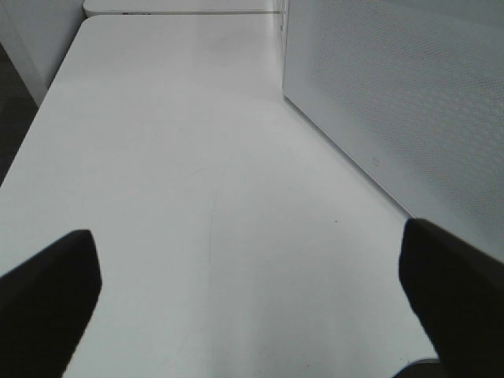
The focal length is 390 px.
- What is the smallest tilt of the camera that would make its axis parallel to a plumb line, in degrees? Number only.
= 37
